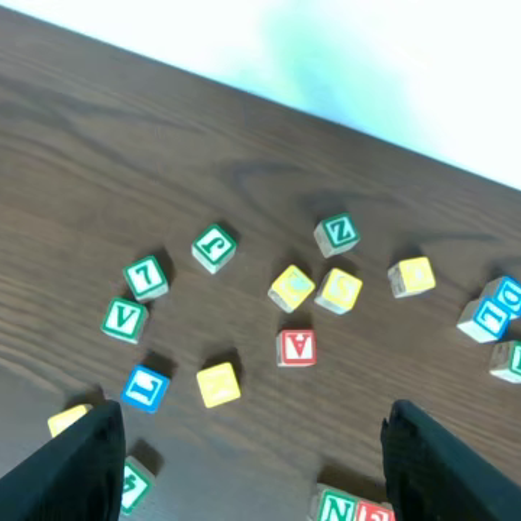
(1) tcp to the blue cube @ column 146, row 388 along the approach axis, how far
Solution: ~23.0 centimetres
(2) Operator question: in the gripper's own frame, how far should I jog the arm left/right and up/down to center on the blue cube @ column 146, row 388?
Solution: 8.5 centimetres to the left, then 19.2 centimetres down
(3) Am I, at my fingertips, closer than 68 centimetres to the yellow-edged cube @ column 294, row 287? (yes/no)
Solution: yes
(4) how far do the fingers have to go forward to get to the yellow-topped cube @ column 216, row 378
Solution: ~24.0 centimetres
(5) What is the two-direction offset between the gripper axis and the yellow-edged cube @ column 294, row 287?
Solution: 3.9 centimetres to the right, then 13.6 centimetres down
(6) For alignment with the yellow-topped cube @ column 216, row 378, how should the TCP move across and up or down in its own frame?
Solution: 2.9 centimetres to the left, then 19.0 centimetres down
